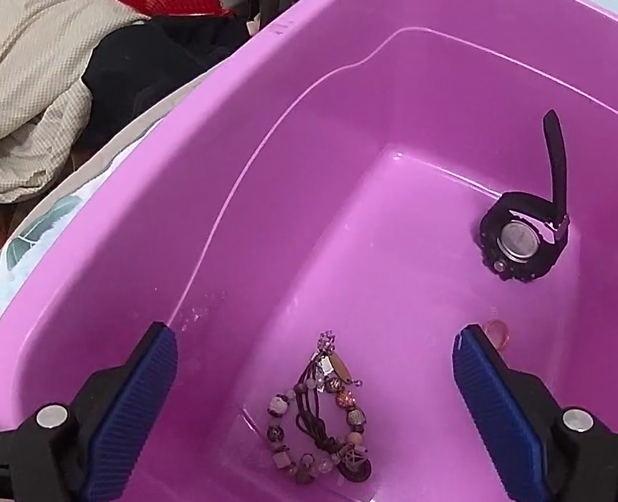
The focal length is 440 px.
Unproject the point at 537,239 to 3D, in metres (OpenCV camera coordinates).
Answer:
(0.173, -0.006, 0.302)

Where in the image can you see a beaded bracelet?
(319, 414)

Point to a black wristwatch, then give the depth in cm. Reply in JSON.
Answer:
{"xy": [523, 237], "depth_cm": 30.7}

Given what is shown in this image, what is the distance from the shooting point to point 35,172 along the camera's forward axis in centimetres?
62.4

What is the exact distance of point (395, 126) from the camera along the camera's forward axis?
1.158 ft

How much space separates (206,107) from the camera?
0.466ft

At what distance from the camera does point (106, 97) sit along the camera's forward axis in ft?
1.914

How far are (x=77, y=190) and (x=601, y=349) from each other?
421mm

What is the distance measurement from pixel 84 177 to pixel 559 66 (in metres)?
0.409

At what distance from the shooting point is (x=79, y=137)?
2.146 feet

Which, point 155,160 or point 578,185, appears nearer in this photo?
point 155,160

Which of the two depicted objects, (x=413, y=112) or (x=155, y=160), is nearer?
(x=155, y=160)

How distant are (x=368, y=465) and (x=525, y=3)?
0.318 metres

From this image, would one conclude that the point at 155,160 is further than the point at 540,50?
No

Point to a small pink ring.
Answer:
[499, 334]

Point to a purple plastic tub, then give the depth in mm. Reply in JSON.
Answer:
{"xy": [145, 208], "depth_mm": 130}

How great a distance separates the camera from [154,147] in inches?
5.21

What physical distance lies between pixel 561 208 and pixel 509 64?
11.0 centimetres

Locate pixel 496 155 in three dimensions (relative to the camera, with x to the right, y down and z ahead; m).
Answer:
(0.156, -0.077, 0.334)

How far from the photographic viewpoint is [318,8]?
0.178m

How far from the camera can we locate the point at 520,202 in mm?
292
